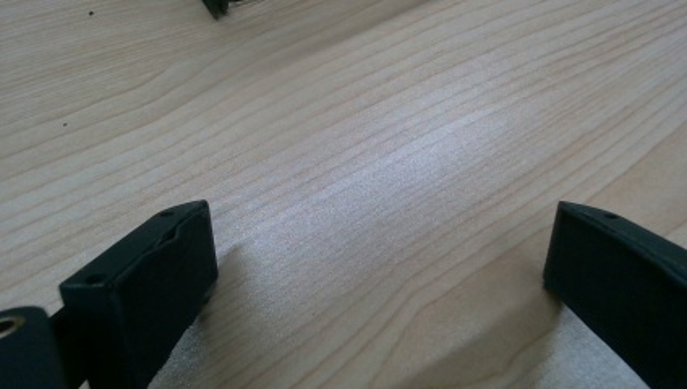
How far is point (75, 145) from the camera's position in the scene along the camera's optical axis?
0.387ft

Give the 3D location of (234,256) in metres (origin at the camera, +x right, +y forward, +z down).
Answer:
(-0.031, 0.101, 0.018)

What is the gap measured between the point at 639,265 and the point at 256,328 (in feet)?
0.28

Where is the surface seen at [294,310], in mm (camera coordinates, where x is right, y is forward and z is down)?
(-13, 94, 31)

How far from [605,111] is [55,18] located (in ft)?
0.72

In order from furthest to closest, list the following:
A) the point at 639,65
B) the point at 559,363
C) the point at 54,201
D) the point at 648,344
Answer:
the point at 639,65 > the point at 54,201 > the point at 559,363 > the point at 648,344

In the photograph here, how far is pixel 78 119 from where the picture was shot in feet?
0.40

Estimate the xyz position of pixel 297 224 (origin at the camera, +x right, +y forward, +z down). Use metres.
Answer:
(-0.014, 0.105, 0.009)

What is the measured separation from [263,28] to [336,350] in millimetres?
125

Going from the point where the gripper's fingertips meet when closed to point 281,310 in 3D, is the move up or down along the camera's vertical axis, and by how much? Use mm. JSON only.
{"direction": "down", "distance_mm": 23}

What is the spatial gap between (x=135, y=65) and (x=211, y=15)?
0.124 ft

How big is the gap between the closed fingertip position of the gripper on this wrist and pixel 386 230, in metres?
0.01

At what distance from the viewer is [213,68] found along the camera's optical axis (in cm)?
13.3

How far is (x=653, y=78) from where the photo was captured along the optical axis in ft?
0.43

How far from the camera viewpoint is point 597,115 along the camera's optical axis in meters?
0.12

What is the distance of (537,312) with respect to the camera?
3.68 inches

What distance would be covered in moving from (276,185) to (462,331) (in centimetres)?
6.8

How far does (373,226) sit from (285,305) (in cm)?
3.3

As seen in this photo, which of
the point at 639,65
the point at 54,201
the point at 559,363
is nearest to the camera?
the point at 559,363

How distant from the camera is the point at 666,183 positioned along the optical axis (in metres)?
0.11

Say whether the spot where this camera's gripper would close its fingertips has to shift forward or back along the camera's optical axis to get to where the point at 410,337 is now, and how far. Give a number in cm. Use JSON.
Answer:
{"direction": "back", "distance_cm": 2.3}

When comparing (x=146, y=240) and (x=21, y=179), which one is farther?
(x=21, y=179)

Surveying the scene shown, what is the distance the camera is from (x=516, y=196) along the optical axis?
0.358ft

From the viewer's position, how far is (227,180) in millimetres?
112

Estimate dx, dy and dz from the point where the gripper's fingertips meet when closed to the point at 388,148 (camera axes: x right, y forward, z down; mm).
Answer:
(5, 4, -23)

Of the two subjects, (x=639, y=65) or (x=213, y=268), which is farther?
(x=639, y=65)
